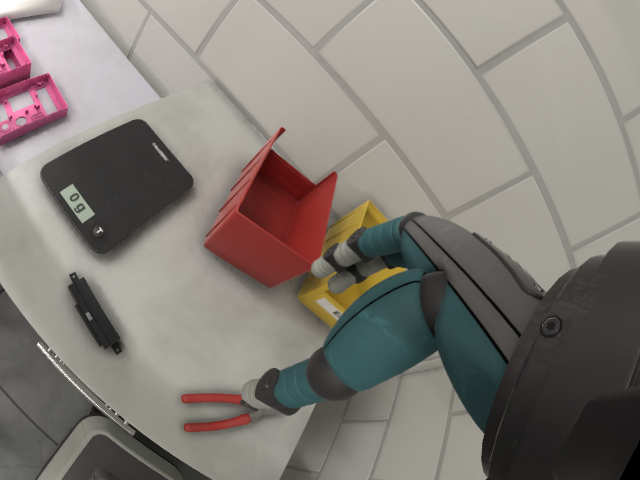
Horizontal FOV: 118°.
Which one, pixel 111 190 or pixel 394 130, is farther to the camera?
pixel 394 130

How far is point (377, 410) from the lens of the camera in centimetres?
97.7

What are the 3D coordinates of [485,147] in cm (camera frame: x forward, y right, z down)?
(52.9, 32.1, -18.0)

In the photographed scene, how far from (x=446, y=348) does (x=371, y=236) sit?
0.264ft

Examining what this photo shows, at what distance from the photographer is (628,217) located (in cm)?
44.8

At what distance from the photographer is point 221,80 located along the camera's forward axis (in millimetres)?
653

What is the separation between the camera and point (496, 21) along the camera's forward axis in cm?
38.6

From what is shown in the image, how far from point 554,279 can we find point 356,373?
0.780 m

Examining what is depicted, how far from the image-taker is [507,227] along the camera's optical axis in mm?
600

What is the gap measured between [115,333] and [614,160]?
0.894m

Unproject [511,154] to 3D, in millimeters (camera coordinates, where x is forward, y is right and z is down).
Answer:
(513, 373, -167)

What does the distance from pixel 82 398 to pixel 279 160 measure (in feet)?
3.645

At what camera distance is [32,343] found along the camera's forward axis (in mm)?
752

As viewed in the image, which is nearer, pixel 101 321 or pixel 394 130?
pixel 101 321

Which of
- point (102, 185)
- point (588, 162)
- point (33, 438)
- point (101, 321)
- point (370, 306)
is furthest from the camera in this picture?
point (33, 438)

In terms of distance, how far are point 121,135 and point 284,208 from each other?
0.355m

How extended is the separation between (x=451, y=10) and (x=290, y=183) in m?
0.471

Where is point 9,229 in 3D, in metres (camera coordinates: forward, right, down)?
(0.265, -0.410, -0.014)

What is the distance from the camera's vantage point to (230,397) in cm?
39.2

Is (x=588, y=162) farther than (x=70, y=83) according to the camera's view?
No

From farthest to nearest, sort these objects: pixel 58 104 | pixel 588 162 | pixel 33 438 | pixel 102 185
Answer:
pixel 33 438 > pixel 58 104 > pixel 588 162 > pixel 102 185

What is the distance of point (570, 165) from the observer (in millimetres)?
466

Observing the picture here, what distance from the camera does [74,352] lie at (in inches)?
11.13
